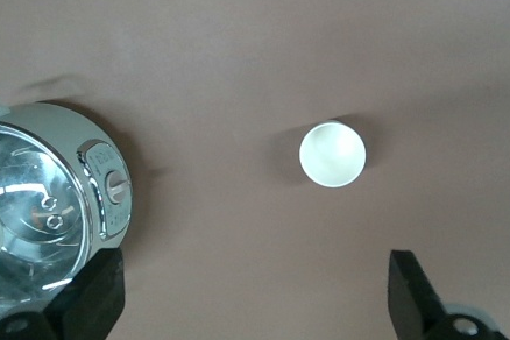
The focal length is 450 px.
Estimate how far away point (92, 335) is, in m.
0.128
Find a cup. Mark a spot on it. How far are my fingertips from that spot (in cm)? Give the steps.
Where the fingertips would meet: pixel (255, 274), depth ≈ 16.4 cm
Cup: pixel (331, 151), depth ≈ 54.9 cm
Ahead = object depth − fingertip depth = 54.9 − 16.4 = 38.5 cm
Right of the fingertips ≈ 6.7 cm
Down from the fingertips ≈ -0.4 cm
Total distance = √(ahead² + right² + down²) = √(38.5² + 6.7² + (-0.4)²) = 39.1 cm
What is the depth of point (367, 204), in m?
0.620
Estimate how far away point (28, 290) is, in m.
0.545
